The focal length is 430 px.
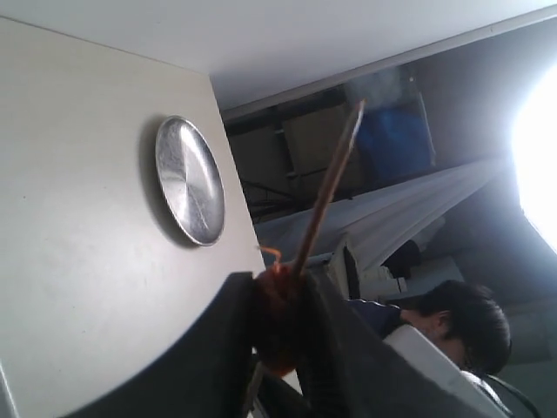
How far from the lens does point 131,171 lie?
53.3 cm

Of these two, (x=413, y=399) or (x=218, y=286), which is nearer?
(x=413, y=399)

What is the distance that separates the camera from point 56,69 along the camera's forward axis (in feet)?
1.48

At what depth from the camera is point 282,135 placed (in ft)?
12.34

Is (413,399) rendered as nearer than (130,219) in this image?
Yes

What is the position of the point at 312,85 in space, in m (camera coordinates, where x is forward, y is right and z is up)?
(1.429, 0.117, 0.345)

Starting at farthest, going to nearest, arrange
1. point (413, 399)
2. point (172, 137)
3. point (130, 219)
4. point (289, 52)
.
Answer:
point (289, 52) → point (172, 137) → point (130, 219) → point (413, 399)

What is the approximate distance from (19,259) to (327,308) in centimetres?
33.8

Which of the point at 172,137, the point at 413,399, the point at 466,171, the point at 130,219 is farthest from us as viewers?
the point at 466,171

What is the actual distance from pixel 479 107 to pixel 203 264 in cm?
329.7

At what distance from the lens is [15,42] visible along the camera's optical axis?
40.8 centimetres

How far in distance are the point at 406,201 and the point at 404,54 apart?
1056 millimetres

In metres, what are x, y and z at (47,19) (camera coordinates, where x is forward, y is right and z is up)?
(0.440, -0.233, 0.172)

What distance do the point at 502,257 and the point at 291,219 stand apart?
187.0 centimetres

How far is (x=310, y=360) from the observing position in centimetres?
10.1

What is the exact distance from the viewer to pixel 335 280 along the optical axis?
1.75 meters

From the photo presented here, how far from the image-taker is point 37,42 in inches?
17.22

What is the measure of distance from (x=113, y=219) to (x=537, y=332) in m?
3.62

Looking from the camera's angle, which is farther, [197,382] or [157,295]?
[157,295]

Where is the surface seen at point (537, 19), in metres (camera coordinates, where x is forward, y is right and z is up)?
(1.237, 0.745, 0.485)

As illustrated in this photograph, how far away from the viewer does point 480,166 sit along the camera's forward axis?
220.8cm

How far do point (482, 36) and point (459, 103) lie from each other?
2.29m

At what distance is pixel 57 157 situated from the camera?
419mm
